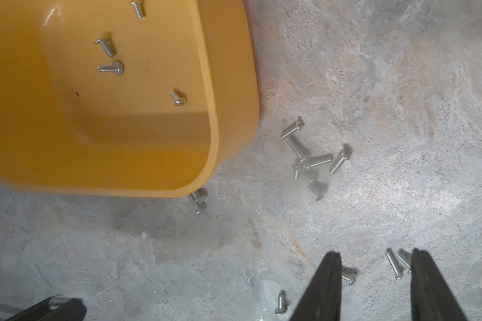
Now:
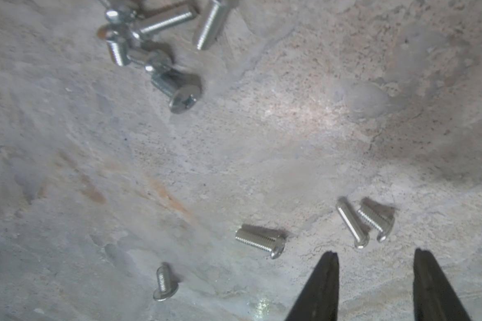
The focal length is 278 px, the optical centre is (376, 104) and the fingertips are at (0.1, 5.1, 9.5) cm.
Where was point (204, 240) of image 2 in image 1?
[309, 275]
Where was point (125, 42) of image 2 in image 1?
[301, 170]
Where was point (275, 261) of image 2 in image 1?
[348, 290]
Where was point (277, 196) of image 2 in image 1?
[354, 246]
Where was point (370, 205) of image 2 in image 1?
[404, 253]
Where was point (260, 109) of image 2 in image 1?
[352, 200]
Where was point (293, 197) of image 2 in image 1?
[363, 247]
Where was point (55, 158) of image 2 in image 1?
[245, 222]
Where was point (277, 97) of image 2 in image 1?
[360, 195]
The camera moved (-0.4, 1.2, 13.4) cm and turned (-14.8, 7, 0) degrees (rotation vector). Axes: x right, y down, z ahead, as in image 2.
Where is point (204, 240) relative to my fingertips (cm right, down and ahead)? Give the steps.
Match in image 1: (309, 275)
Lens distortion: small
Without the rotation = (309, 275) rotated by (14.8, -7, 0) degrees = (282, 192)
Parallax in x = 282 - 204 = 78 px
Pixels from centre = 282 - 376 = -94 px
Depth = (focal length * move right - pixels from centre * move ahead) / parallax = (278 * (-0.4) - (-94) * 13.4) / 78 = (-111.2 - (-1259.6)) / 78 = 1148.4 / 78 = 14.7 cm
Right of the camera: about -9.1 cm
Down from the camera: about 6.7 cm
Offset = (right, down, depth) - fingertips = (-9.1, 6.7, 14.7) - (0.1, 5.1, 9.5) = (-9.2, 1.6, 5.2) cm
Between the fingers? no
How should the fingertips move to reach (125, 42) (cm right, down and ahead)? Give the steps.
Match in image 1: (301, 170)
Lens distortion: small
Without the rotation = (301, 170) rotated by (14.8, -7, 0) degrees = (266, 98)
Parallax in x = 266 - 125 = 141 px
Pixels from centre = 266 - 376 = -110 px
Depth = (focal length * move right - pixels from centre * move ahead) / parallax = (278 * (-0.4) - (-110) * 13.4) / 141 = (-111.2 - (-1474)) / 141 = 1362.8 / 141 = 9.7 cm
Right of the camera: about -8.7 cm
Down from the camera: about -2.0 cm
Offset = (right, down, depth) - fingertips = (-8.7, -2.0, 9.7) - (0.1, 5.1, 9.5) = (-8.8, -7.1, 0.2) cm
Between the fingers? no
